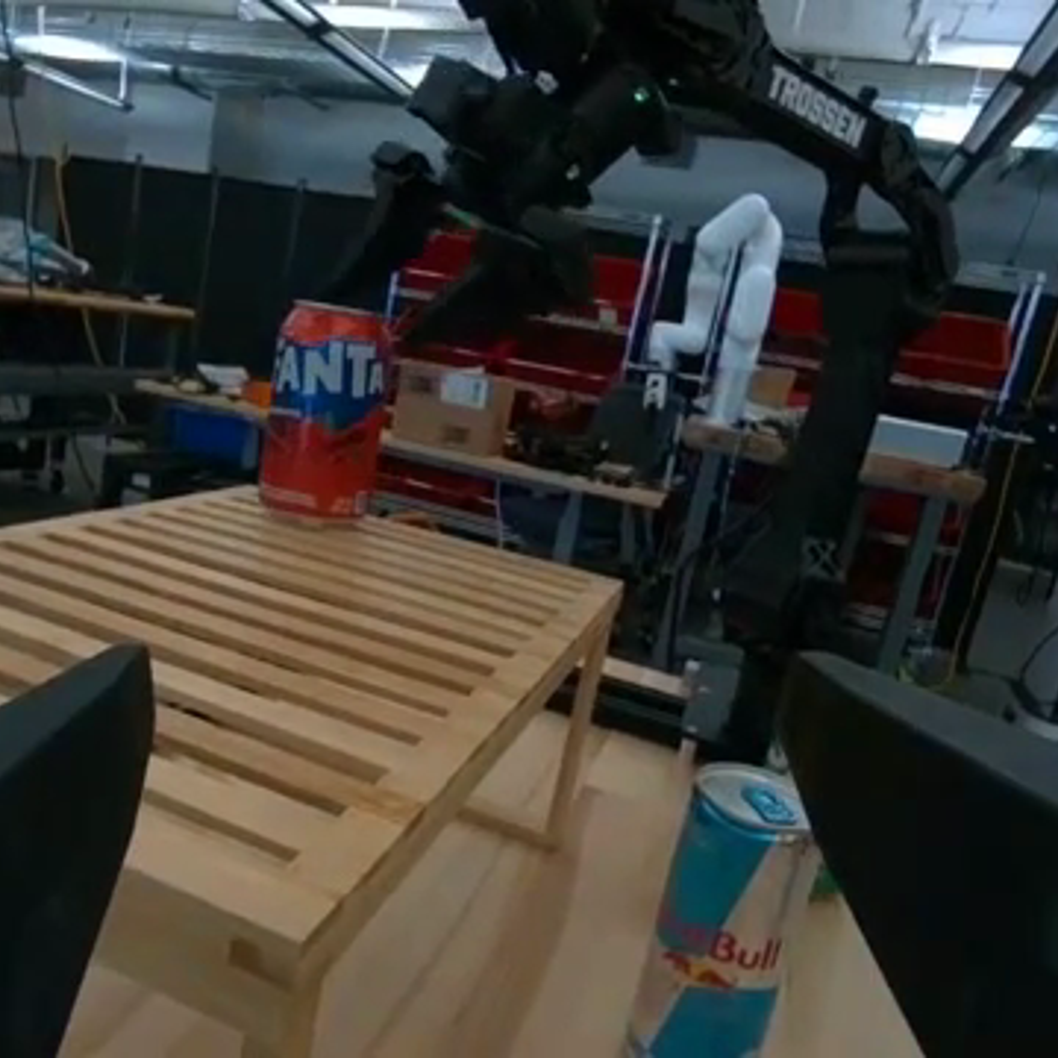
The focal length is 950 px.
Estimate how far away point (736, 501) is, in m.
2.826
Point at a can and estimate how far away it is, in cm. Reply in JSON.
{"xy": [742, 868], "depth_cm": 36.1}
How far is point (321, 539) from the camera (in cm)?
51.7
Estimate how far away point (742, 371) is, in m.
2.700
